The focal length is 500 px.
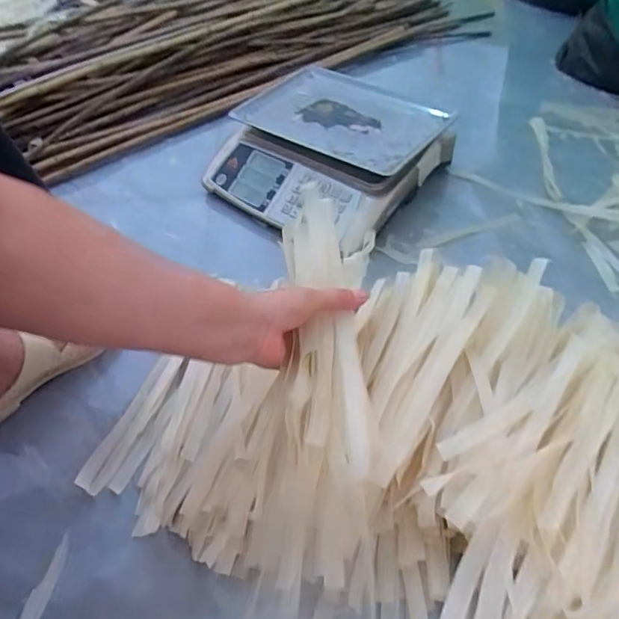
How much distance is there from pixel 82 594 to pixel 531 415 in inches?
18.64

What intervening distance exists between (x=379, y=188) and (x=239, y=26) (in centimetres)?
75.2

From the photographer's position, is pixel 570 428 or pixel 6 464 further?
pixel 6 464

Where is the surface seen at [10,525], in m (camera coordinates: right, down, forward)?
(-0.325, 0.235, 0.541)

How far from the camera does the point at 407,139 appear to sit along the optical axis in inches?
33.31

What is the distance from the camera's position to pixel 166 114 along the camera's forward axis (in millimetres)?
1102

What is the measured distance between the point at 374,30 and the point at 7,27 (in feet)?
2.97

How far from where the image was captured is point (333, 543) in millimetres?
435

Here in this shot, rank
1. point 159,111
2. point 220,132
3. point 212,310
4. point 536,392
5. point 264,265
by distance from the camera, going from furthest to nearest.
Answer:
point 159,111
point 220,132
point 264,265
point 536,392
point 212,310

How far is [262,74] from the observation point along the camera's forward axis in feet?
3.87

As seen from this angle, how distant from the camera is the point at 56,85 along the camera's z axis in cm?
109.7

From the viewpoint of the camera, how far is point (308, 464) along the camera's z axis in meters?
0.42

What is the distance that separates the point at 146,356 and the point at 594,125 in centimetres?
98.4

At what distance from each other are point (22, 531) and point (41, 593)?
78 mm

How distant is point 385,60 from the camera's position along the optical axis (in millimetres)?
1303

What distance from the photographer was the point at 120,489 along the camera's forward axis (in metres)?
0.55

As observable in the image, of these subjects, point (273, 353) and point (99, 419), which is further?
point (99, 419)

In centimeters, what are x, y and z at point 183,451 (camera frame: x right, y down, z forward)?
(-14.4, 16.2, 56.9)

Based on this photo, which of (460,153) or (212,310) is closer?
(212,310)

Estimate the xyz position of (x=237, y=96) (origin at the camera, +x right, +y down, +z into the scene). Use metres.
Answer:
(-0.158, -0.468, 1.090)

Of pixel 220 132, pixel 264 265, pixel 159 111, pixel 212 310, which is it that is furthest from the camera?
pixel 159 111

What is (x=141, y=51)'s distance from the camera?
1.15 meters
